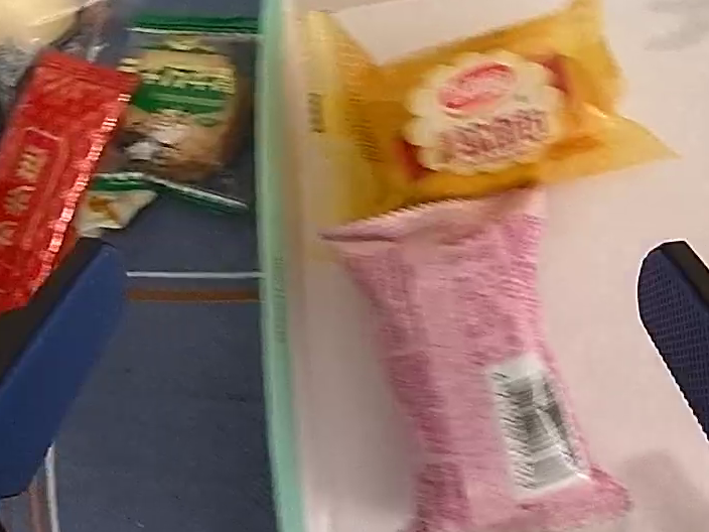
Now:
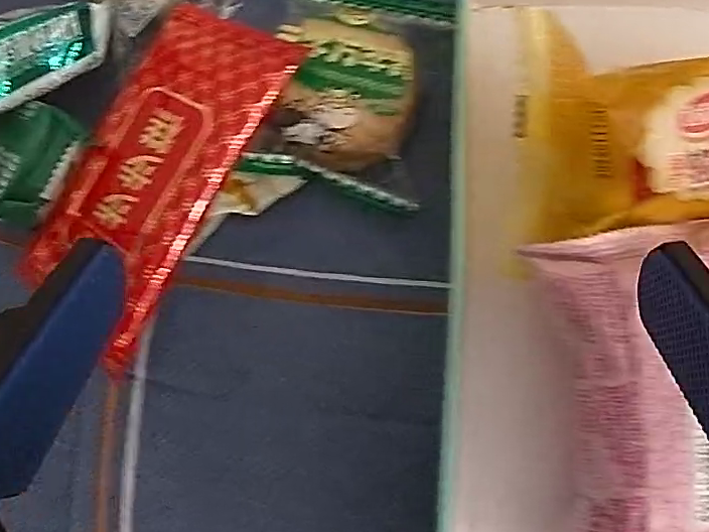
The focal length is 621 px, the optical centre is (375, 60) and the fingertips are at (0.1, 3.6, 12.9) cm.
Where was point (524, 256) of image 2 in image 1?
[327, 240]
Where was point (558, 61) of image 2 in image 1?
[344, 58]
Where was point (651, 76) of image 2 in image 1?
[426, 59]
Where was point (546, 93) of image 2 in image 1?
[337, 89]
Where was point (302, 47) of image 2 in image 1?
[137, 76]
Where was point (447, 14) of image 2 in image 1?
[257, 28]
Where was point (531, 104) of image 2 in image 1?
[325, 101]
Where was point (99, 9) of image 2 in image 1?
out of view
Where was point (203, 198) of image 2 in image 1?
[63, 216]
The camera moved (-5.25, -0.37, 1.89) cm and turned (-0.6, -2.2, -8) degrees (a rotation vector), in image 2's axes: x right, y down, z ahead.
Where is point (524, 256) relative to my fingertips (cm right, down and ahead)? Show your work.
Same point in image 1: (327, 240)
Lens distortion: small
With the camera's turn undone = (327, 240) rotated by (0.6, 2.2, 8) degrees = (327, 226)
Parallax in x = 327 - 524 = -197 px
Pixels from centre = 327 - 375 = -48 px
Depth = (focal length * move right - pixels from centre * move ahead) / parallax = (621 * (-5.25) - (-48) * 1.89) / (-197) = (-3260.25 - (-90.72)) / (-197) = -3169.53 / (-197) = 16.1 cm
Right of the camera ≈ 4.1 cm
Down from the camera ≈ 5.4 cm
Offset = (right, down, depth) - fingertips = (4.1, 5.4, 16.1) - (0.1, 3.6, 12.9) = (4.0, 1.8, 3.2) cm
Between the fingers? no
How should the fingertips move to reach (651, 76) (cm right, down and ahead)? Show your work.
Same point in image 1: (426, 59)
Lens distortion: too large to triangulate
Depth ≈ 14.7 cm
Right of the camera ≈ 7.0 cm
Down from the camera ≈ 0.4 cm
Offset = (right, down, depth) - fingertips = (7.0, 0.4, 14.7) - (0.1, 3.6, 12.9) = (6.9, -3.2, 1.8) cm
Between the fingers? no
